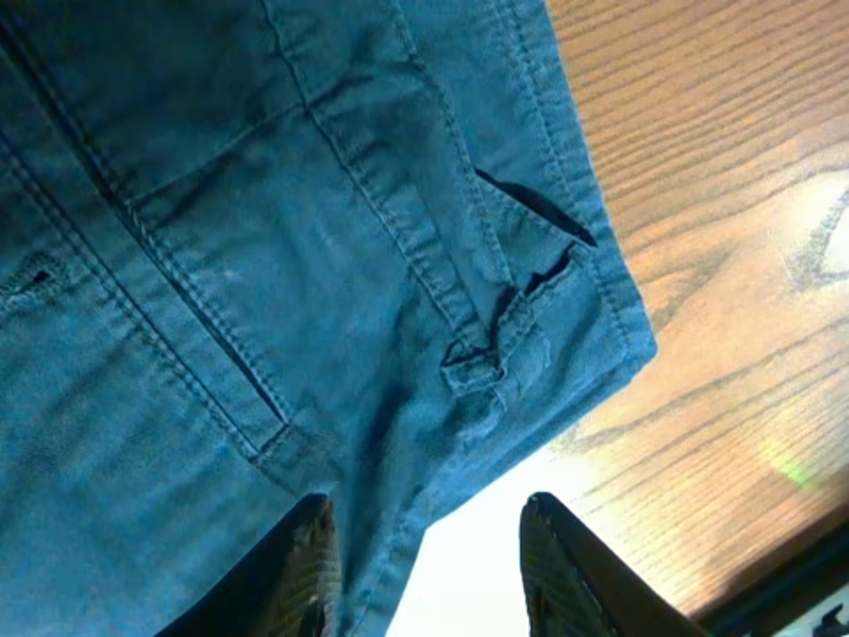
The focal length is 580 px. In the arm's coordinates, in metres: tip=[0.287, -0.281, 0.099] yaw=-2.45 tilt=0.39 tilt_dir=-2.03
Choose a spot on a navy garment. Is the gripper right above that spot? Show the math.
Navy garment: at (246, 285)
Going straight down, the gripper lands at: (312, 327)
Gap right in the picture ≈ -0.021 m
Gap up in the picture ≈ 0.016 m
Picture right, in the arm's axes = (cos(yaw), sin(yaw)) = (cos(-2.45), sin(-2.45)) = (-0.770, -0.638)
Picture up, in the arm's axes = (-sin(yaw), cos(yaw)) = (0.638, -0.770)
Move = gap right × picture right + gap up × picture up = -0.021 × (-0.770, -0.638) + 0.016 × (0.638, -0.770) = (0.026, 0.001) m
New position = tip + move = (0.287, -0.281) + (0.026, 0.001) = (0.313, -0.280) m
Distance to move = √(0.026² + 0.001²) = 0.026 m
Lined up (within 0.02 m)? 0.026 ≥ 0.02, so no
